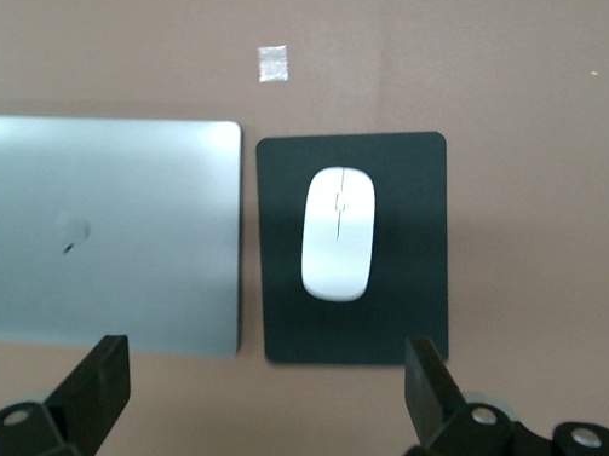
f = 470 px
**Question:** Along whichever side is longest, how long is the mouse? Write numbers in words.
**Answer:** Twelve centimetres

**Question:** For a two-finger grasp, how wide is the mouse? Write numbers in words.
**Answer:** Six centimetres

**Question:** Work out how far the mouse is from the camera's viewpoint. Write numbers in words.
**Answer:** Forty centimetres

